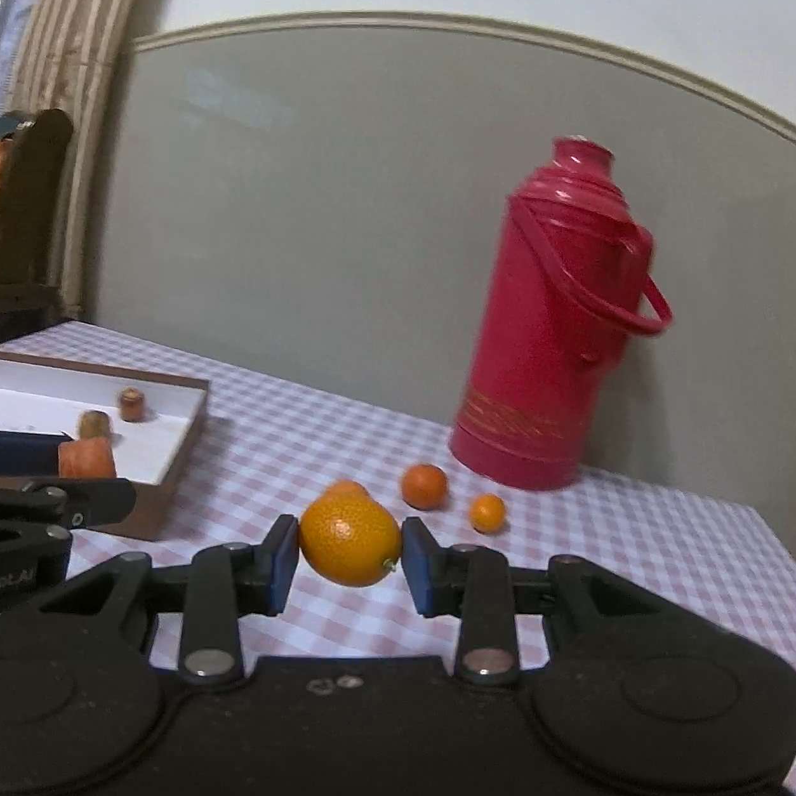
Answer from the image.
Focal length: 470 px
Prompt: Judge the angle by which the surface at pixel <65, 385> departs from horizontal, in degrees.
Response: 84

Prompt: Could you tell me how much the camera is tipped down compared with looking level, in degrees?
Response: 18

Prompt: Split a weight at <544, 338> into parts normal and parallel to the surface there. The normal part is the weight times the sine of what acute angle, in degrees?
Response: 3

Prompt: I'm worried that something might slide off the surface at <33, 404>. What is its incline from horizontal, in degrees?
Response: 4

